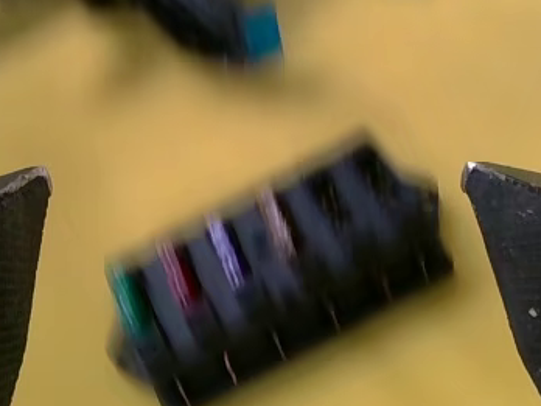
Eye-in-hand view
From the lens, point <143, 274> is about 7 inches away.
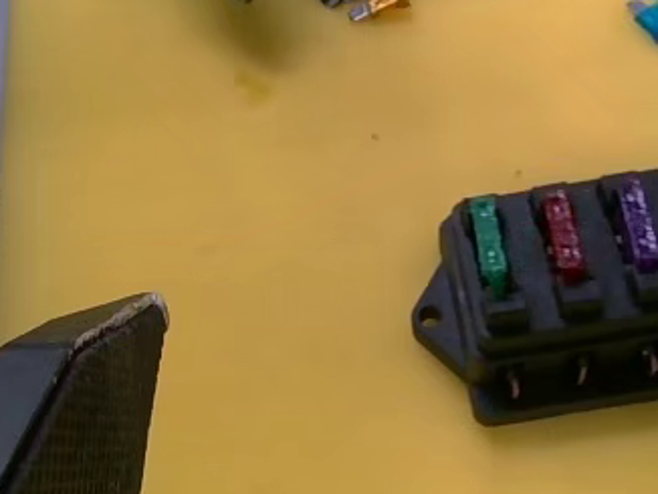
From the lens, point <539, 232> is about 7 inches away.
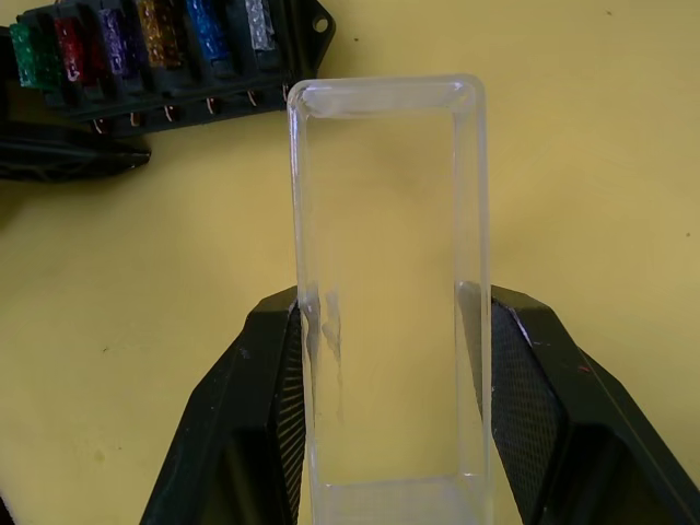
From the lens, point <300, 354> is about 3 inches away.
